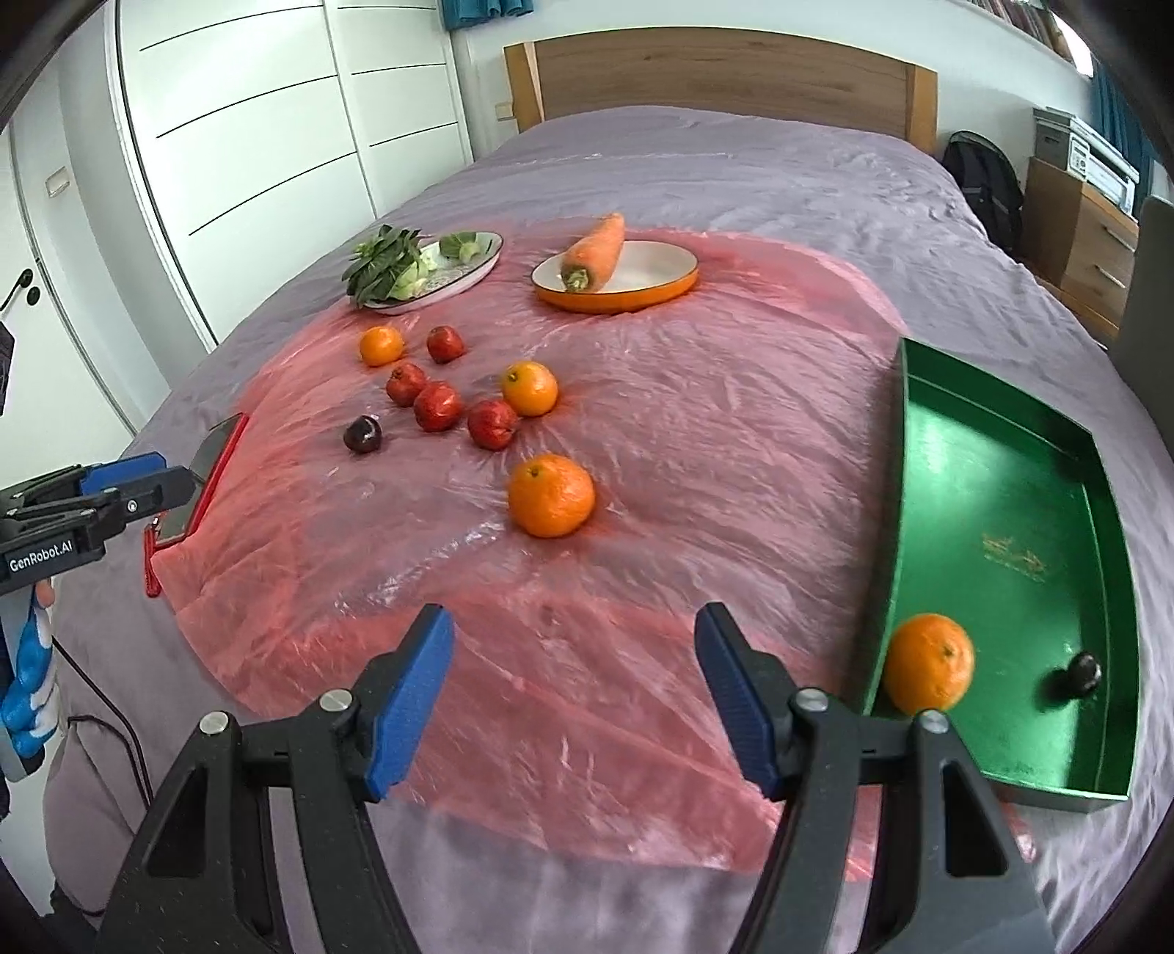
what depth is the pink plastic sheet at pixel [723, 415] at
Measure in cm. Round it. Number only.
26
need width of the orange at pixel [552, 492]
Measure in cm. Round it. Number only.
4
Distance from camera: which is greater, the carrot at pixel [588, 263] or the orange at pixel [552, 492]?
carrot
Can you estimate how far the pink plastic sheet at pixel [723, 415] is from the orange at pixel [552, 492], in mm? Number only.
115
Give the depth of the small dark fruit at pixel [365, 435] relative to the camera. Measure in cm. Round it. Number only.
29
